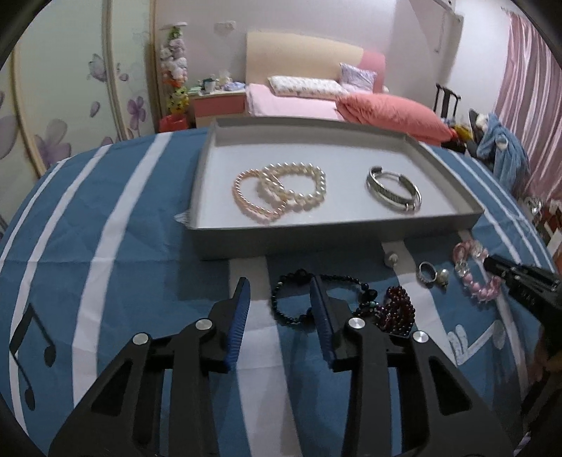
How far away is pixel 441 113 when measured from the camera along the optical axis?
176.1 cm

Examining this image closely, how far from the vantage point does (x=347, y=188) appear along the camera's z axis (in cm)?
22.6

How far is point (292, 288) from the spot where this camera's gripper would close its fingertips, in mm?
17

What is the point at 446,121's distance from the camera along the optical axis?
1.663 meters

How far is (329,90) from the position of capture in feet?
4.917

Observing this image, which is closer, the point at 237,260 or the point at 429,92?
the point at 237,260

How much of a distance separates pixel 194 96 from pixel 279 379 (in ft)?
6.419

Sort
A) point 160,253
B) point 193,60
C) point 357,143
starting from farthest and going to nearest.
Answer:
point 193,60 → point 357,143 → point 160,253

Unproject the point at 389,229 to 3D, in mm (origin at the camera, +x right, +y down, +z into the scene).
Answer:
(88, 1, 159)

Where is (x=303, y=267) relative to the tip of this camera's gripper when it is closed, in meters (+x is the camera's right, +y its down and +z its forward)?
(0.017, -0.006, 0.026)

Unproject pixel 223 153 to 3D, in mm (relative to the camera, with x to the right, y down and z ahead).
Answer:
(-71, -94, 256)

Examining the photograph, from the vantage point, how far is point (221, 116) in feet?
5.370

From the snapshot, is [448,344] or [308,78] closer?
[448,344]

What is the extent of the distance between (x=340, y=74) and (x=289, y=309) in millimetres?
2336

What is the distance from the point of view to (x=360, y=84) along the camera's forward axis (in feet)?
5.581

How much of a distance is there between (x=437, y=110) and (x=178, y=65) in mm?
2792

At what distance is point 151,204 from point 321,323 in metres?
0.189

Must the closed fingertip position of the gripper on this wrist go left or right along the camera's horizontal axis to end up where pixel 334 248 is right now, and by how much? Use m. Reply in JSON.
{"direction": "right", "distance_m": 0.043}

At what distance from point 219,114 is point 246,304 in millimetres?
1891

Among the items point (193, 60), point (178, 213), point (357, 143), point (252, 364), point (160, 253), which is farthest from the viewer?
point (193, 60)

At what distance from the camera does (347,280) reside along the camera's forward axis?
14.7 centimetres

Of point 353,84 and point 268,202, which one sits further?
point 353,84

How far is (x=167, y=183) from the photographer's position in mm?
211

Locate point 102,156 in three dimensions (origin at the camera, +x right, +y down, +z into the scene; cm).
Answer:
(-29.6, -12.0, 25.6)

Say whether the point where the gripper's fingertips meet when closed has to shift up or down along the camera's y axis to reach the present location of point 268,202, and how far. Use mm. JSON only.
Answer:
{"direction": "up", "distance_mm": 59}

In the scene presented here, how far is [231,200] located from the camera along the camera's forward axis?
7.77 inches
